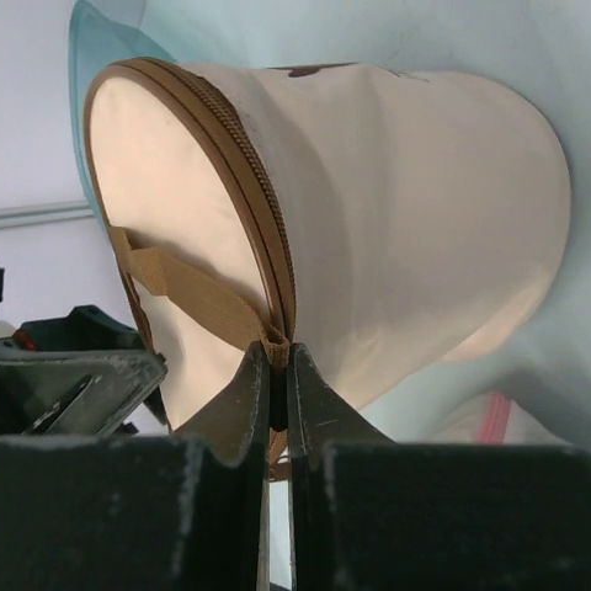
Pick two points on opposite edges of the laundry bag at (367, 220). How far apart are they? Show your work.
Real size: about 20.0 cm
Endpoints: (115, 247), (569, 199)
Size in pixels = sqrt((569 - 115)^2 + (247 - 199)^2) = 457 px
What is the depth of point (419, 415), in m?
0.342
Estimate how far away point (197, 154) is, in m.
0.139
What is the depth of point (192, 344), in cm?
19.7
